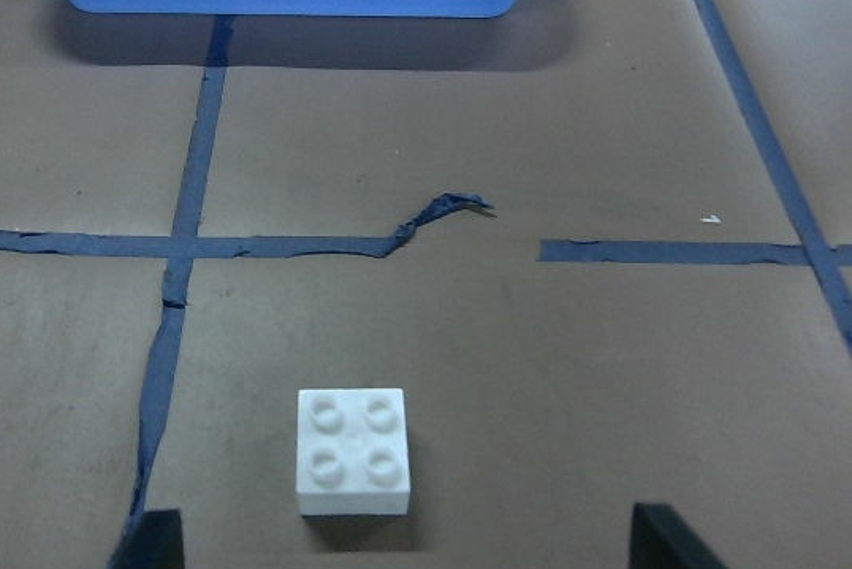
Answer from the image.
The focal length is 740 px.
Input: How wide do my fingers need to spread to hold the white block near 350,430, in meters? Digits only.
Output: 0.031
